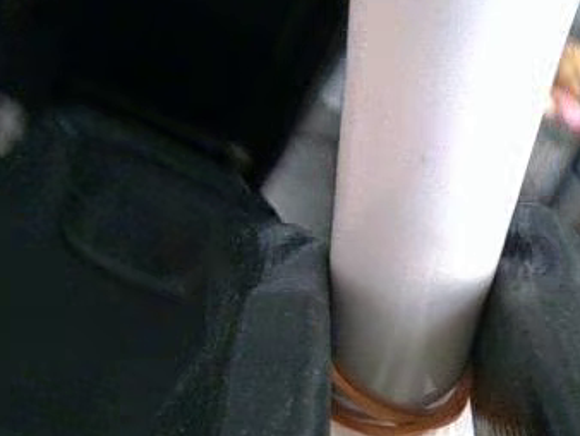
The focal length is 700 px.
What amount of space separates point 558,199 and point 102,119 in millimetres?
582

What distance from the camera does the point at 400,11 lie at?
0.216 ft

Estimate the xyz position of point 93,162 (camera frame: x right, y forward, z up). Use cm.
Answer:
(-24.1, 89.0, 7.0)

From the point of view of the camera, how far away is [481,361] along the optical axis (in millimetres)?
82

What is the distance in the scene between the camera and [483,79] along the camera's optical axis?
0.07m

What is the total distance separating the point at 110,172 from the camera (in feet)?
2.92

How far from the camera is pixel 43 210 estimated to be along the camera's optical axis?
826 millimetres

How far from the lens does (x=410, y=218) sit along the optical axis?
0.249 feet

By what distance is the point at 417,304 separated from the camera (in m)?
0.08

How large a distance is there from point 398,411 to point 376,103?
0.04m

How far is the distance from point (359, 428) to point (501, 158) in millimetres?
40

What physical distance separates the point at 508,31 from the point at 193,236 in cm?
81.9

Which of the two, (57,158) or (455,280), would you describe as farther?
(57,158)

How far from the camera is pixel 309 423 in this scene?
62 millimetres

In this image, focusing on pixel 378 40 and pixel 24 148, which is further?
pixel 24 148

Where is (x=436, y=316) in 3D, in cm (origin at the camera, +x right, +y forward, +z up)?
(1.8, 8.4, -1.2)

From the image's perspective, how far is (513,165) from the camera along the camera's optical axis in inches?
3.01

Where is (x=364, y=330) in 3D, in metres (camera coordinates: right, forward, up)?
(0.009, 0.086, -0.014)

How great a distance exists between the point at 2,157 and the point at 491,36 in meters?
0.86

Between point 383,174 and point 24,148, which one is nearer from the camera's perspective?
point 383,174
